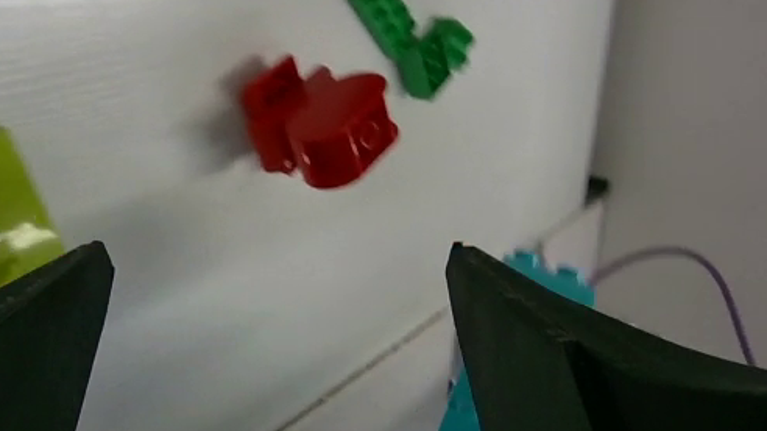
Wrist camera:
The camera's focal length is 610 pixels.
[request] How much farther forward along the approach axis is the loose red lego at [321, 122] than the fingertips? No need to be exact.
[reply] 0.14 metres
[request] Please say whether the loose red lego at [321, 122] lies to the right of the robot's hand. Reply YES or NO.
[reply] YES
